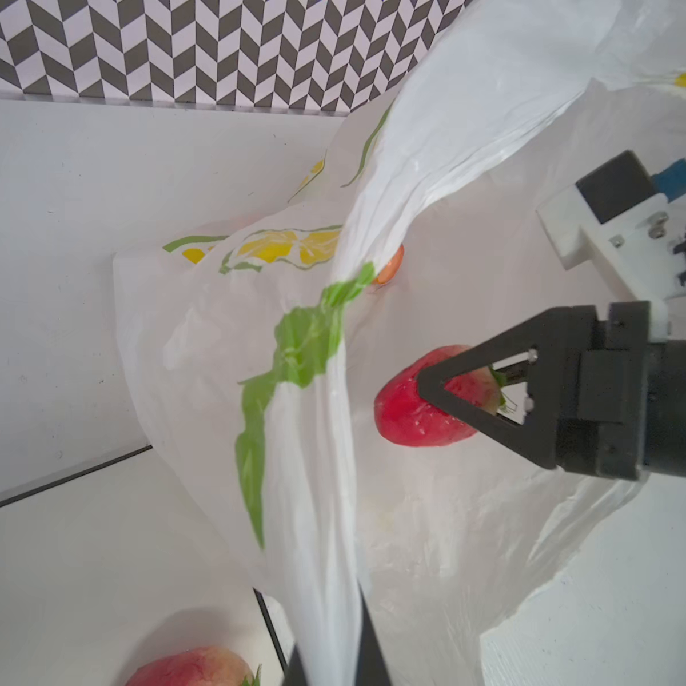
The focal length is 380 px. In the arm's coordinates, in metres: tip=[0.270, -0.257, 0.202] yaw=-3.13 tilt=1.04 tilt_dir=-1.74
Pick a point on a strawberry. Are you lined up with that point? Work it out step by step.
Strawberry: pixel (411, 422)
Spot straight below the gripper: (236, 615)
Gap right in the picture ≈ 0.077 m
Gap up in the picture ≈ 0.086 m
Picture right, in the arm's axes = (cos(yaw), sin(yaw)) = (cos(-3.13), sin(-3.13)) = (-1.000, -0.012)
Picture up, in the arm's axes = (-sin(yaw), cos(yaw)) = (0.012, -1.000)
Move = gap right * picture right + gap up * picture up = 0.077 * (-1.000, -0.012) + 0.086 * (0.012, -1.000) = (-0.076, -0.087) m
New position = tip + move = (0.270, -0.257) + (-0.076, -0.087) = (0.194, -0.344) m
Distance to move = sqrt((-0.076)^2 + (-0.087)^2) = 0.116 m
Lined up (within 0.02 m)? 0.116 >= 0.02, so no
